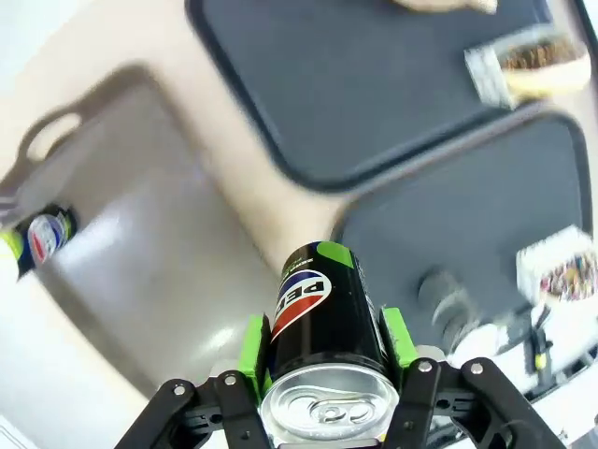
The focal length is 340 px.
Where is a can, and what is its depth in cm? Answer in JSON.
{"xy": [331, 393], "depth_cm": 9.9}
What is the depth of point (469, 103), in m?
0.28
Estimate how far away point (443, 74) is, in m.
0.27
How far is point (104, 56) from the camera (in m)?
0.26
